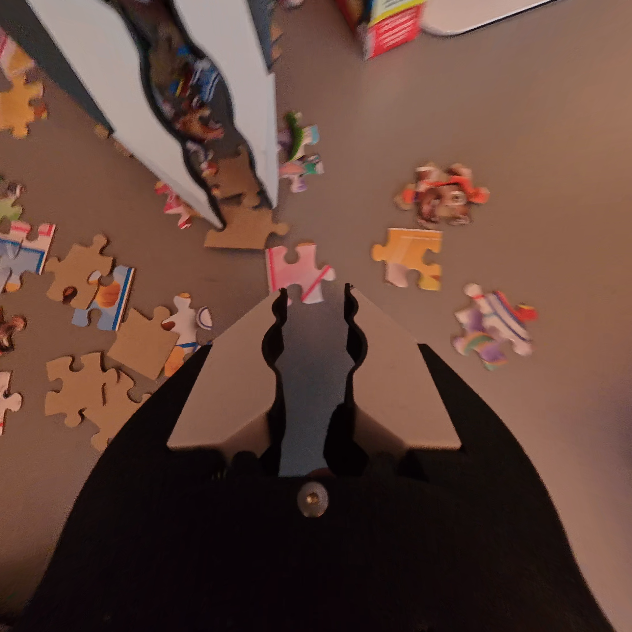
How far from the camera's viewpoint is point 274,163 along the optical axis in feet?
0.495

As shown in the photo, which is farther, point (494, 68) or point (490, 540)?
point (494, 68)

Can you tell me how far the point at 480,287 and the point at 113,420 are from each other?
0.245 meters

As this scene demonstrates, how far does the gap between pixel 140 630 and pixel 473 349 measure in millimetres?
177

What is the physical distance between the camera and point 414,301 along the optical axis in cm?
16.9

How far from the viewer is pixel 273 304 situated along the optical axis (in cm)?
11.5

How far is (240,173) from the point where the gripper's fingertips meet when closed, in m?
0.107

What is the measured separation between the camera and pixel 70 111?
7.91 inches

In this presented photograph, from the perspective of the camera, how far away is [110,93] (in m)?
0.109

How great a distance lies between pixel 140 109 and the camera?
115 millimetres

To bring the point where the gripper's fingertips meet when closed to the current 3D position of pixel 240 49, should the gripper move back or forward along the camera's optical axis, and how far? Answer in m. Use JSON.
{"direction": "back", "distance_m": 0.041}

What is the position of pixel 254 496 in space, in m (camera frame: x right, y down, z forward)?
(-0.011, 0.034, 0.050)

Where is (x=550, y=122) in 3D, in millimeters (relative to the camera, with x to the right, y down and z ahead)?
(161, -133, 182)

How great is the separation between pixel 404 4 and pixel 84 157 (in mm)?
244

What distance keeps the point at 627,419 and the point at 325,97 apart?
282mm

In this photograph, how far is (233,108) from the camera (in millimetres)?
124

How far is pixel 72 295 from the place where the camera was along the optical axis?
0.587 ft

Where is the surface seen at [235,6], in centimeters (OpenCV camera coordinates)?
(-3.1, -12.0, 10.3)

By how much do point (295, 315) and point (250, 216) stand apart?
0.075 m

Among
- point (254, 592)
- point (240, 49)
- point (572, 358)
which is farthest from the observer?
point (572, 358)

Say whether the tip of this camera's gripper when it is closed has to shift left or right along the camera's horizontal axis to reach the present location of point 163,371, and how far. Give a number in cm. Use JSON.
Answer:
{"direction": "left", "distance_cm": 9.9}

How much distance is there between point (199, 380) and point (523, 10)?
32.4 centimetres

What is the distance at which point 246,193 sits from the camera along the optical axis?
0.184m

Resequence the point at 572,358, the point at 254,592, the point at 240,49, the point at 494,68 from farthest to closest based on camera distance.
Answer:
the point at 494,68 → the point at 572,358 → the point at 240,49 → the point at 254,592

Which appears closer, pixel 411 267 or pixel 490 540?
pixel 490 540

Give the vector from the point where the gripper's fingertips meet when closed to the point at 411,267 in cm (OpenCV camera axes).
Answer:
(6.1, -1.6, 2.0)

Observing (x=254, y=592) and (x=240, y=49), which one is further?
(x=240, y=49)
